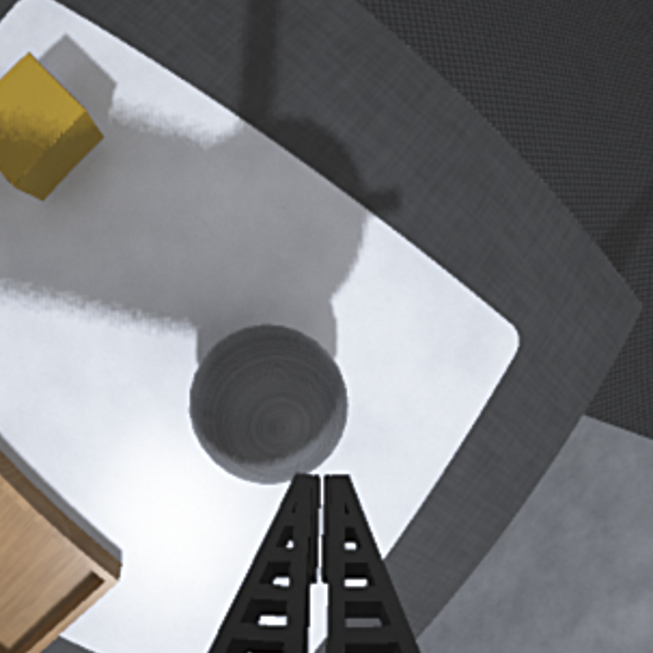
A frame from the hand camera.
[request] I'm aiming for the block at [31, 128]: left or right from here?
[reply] left
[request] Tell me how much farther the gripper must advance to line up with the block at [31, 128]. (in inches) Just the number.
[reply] 4
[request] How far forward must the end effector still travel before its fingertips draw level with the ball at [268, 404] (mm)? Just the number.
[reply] 48
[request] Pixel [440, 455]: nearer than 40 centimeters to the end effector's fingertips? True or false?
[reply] True
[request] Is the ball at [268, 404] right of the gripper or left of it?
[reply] left
